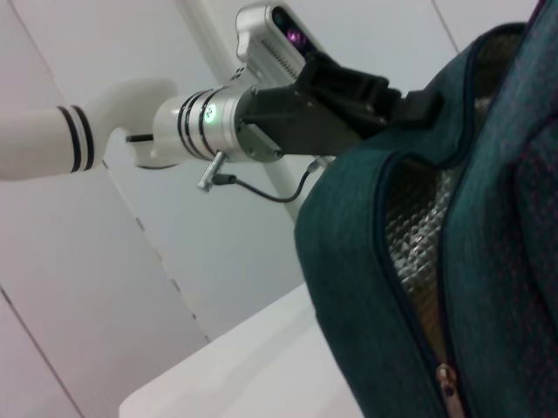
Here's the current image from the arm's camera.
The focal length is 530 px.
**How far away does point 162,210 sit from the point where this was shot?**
1.31 m

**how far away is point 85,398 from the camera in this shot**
1.28 m

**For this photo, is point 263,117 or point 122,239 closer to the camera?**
point 263,117

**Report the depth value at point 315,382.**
0.47 m

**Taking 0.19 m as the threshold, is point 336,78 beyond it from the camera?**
yes

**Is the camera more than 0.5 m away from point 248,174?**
yes

